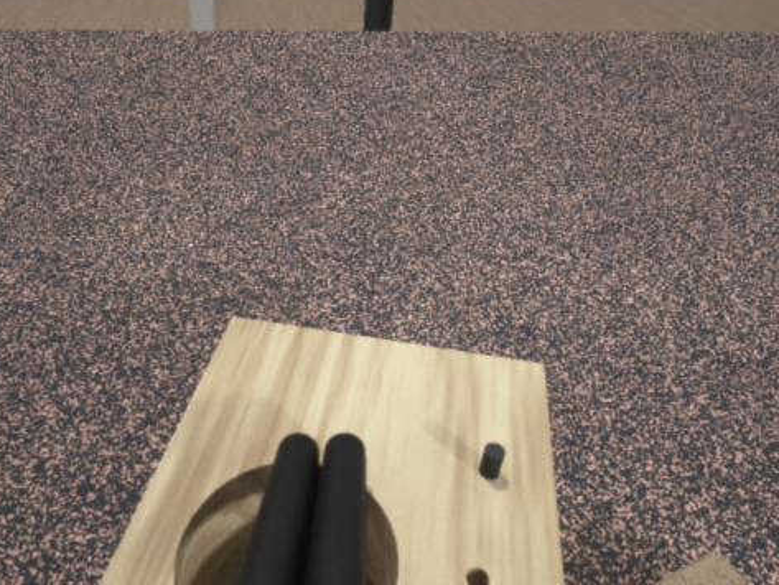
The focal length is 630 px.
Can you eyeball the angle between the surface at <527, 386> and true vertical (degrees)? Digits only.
90
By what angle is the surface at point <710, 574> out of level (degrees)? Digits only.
0
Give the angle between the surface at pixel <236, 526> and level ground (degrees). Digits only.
90
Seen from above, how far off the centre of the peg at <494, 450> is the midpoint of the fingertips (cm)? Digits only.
4
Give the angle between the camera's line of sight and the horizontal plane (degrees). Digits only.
39
